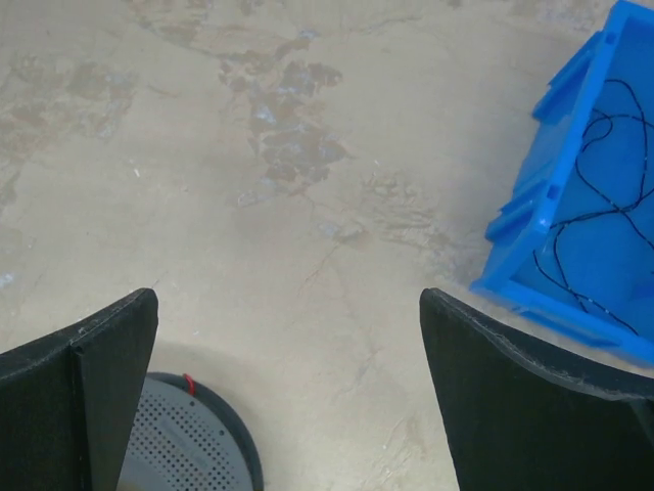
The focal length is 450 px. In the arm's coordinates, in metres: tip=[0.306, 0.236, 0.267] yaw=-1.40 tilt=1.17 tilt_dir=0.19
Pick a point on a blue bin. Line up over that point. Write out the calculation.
Blue bin: pixel (613, 281)
Where the gripper would land: (301, 347)
Error right in the image ≈ 0.281 m
Error up in the image ≈ 0.057 m
Image right, in the arm's axes = (cos(yaw), sin(yaw)) = (cos(-1.40), sin(-1.40)) = (0.170, -0.985)
Image up, in the arm's axes = (-sin(yaw), cos(yaw)) = (0.985, 0.170)
Move = error right × image right + error up × image up = 0.281 × (0.170, -0.985) + 0.057 × (0.985, 0.170) = (0.104, -0.267) m
Goal = tip + move = (0.306, 0.236) + (0.104, -0.267) = (0.410, -0.031) m
Length of the move = √(0.104² + (-0.267)²) = 0.287 m
Lined up already (within 0.02 m)? 0.287 ≥ 0.02, so no
